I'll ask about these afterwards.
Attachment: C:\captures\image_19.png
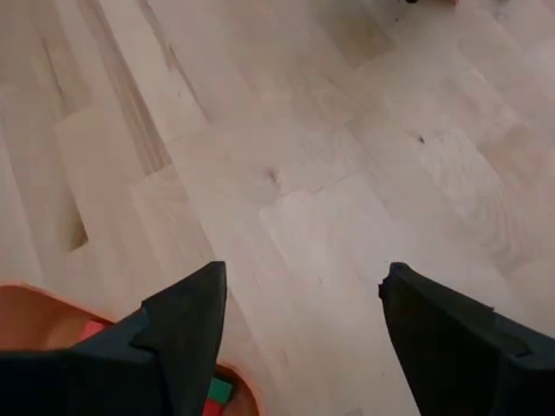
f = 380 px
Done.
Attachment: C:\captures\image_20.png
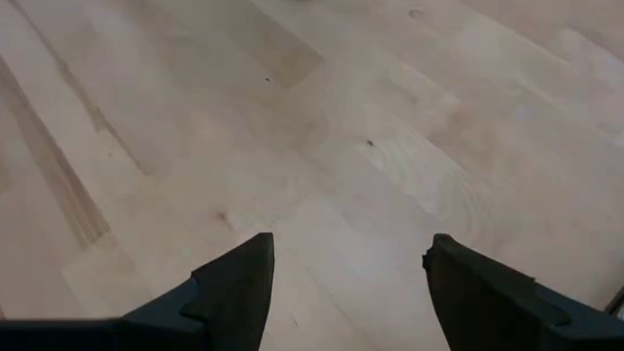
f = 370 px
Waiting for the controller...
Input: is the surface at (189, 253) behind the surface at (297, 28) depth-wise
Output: no
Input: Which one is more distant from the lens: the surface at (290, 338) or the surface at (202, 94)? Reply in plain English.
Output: The surface at (202, 94) is the more distant one.
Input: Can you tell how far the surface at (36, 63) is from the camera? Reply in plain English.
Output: 39.1cm, roughly.
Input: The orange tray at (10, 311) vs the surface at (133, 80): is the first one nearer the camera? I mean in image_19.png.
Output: yes
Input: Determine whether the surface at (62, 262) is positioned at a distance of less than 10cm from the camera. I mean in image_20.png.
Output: no
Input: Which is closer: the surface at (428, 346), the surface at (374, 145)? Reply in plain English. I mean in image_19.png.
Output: It looks like the surface at (428, 346) is nearer.
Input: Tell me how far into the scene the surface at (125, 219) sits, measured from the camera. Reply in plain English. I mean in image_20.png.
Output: 29.6cm.
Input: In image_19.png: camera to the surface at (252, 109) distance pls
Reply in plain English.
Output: It's roughly 34.7cm from the lens.
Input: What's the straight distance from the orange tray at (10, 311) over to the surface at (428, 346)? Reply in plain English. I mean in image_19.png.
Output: Approximately 28.1cm.
